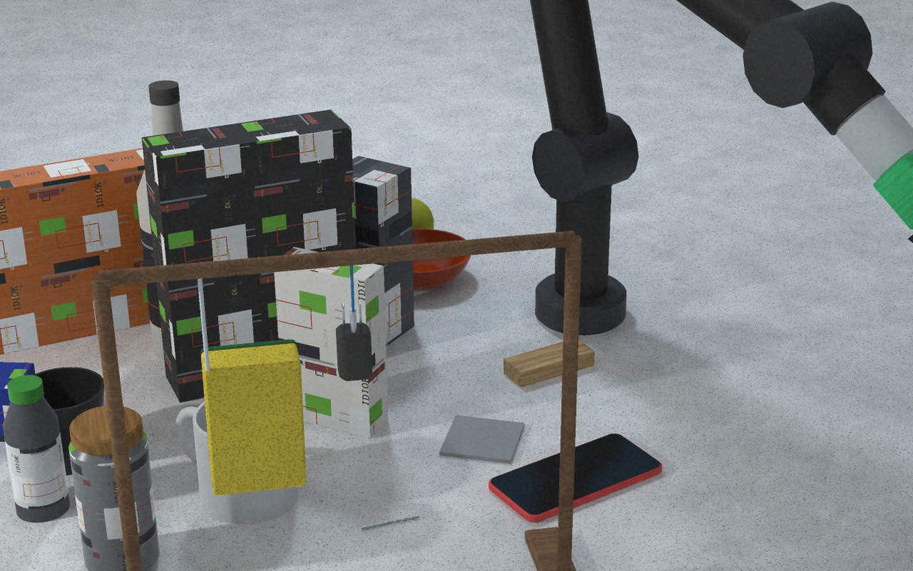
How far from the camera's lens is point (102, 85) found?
2502 mm

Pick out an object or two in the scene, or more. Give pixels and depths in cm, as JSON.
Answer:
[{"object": "tile", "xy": [482, 439], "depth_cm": 151.5}]

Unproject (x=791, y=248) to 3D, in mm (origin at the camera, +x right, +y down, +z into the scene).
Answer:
(416, -46, 1922)

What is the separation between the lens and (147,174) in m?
1.53

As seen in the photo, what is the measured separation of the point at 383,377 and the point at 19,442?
0.35m

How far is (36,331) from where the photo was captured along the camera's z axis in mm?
1693

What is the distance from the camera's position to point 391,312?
5.542 ft

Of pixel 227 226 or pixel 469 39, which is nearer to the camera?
pixel 227 226

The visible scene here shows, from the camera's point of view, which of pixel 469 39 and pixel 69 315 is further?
pixel 469 39

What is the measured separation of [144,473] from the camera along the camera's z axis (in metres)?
1.29

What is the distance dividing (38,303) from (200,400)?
0.23 meters

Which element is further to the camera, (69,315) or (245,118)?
(245,118)

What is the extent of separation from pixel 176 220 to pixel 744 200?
857 mm

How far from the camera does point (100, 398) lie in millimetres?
1457

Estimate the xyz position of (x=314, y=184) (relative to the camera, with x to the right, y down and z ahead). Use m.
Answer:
(-0.142, -0.101, 1.550)

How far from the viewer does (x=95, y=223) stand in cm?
167.3

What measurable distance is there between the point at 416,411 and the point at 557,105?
1.174 ft

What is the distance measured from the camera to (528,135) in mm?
2284
